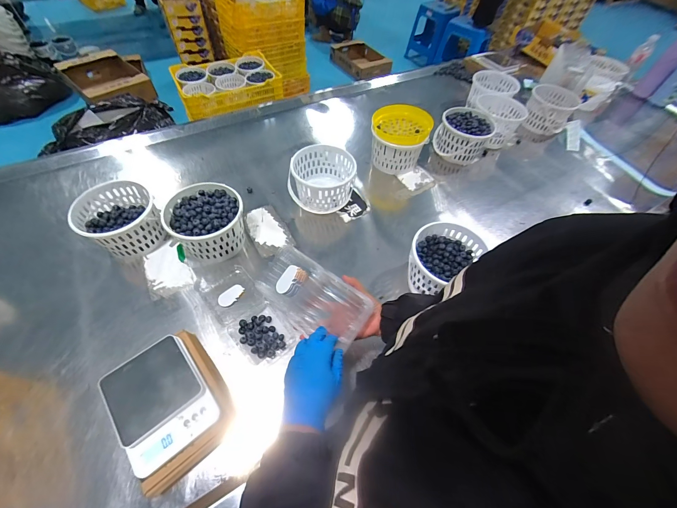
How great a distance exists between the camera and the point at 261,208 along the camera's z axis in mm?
863

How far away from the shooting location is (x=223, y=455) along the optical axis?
1.727 feet

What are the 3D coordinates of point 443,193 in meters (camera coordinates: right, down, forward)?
(0.342, -0.195, 0.957)

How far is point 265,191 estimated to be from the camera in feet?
2.969

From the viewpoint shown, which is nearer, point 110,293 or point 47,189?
point 110,293

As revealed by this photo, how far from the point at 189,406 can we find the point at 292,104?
1076 mm

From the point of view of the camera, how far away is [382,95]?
1392 millimetres

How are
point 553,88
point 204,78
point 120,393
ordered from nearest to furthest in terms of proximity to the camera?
point 120,393 < point 553,88 < point 204,78

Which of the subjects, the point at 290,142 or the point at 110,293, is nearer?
the point at 110,293

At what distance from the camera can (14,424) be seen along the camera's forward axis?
22.59 inches

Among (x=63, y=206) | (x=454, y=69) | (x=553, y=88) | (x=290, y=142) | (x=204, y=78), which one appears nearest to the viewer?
(x=63, y=206)

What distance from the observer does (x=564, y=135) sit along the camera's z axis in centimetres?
122.7

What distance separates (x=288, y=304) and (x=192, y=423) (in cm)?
25.1

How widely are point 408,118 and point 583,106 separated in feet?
3.117

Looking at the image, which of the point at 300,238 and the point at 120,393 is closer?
the point at 120,393

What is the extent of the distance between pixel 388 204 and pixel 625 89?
140.1 cm

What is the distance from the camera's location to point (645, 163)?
1294mm

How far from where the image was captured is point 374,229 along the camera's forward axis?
837mm

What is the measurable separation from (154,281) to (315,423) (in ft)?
1.882

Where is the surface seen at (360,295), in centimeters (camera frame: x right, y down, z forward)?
(3.7, 6.9, 49.6)

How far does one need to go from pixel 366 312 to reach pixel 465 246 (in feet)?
1.205

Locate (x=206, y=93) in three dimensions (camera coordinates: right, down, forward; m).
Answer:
(-0.795, -0.959, 1.766)

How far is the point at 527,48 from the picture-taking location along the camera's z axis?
1.806 metres
